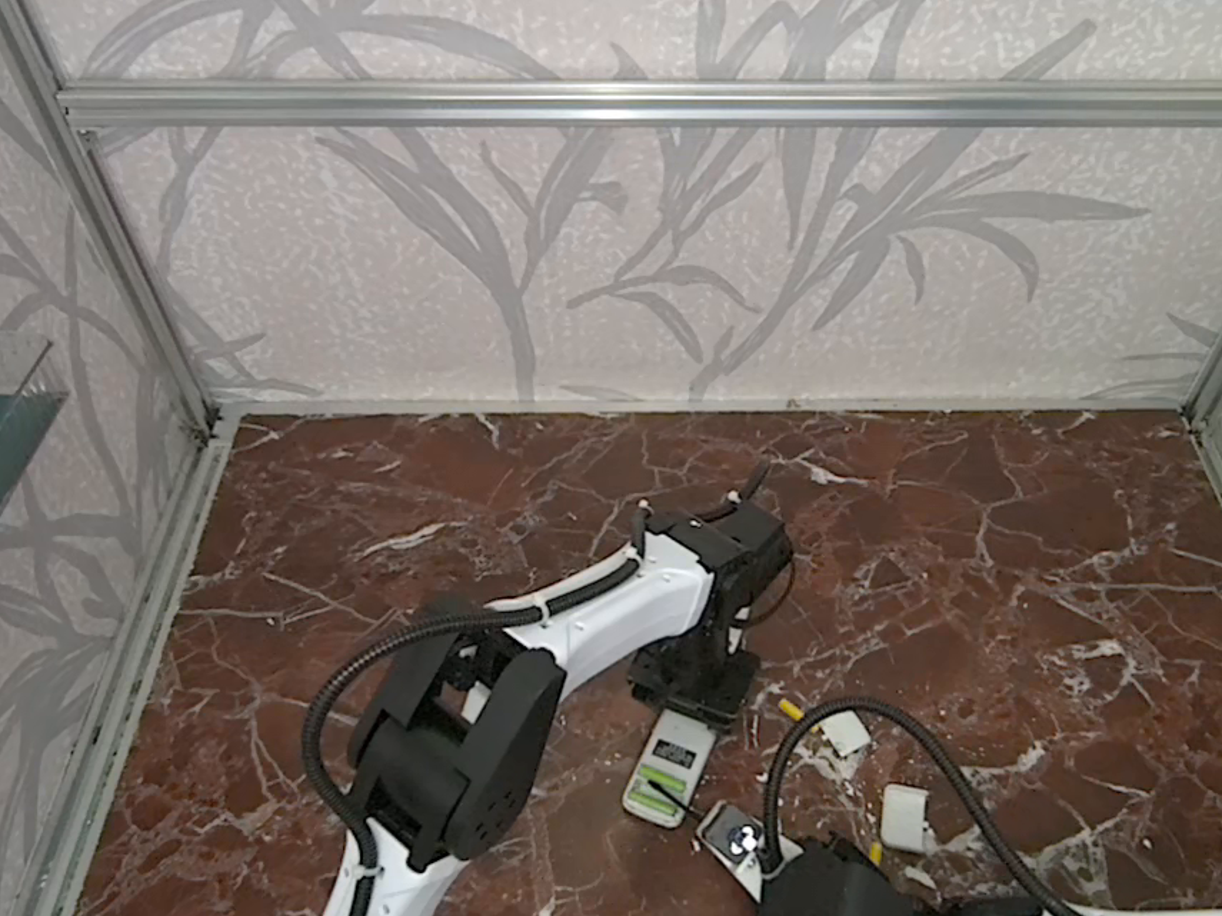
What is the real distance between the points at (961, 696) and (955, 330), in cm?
44.1
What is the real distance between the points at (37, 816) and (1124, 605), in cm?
107.1
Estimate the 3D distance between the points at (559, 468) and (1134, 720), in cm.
64.6
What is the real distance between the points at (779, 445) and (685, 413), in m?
0.12
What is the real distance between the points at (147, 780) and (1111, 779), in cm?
87.4
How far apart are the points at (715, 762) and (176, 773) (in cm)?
49.1
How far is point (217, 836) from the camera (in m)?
0.93
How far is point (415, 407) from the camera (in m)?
1.28
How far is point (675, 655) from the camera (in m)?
0.85
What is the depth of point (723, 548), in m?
0.76
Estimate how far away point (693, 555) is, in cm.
73.8
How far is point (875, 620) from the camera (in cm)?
106.4
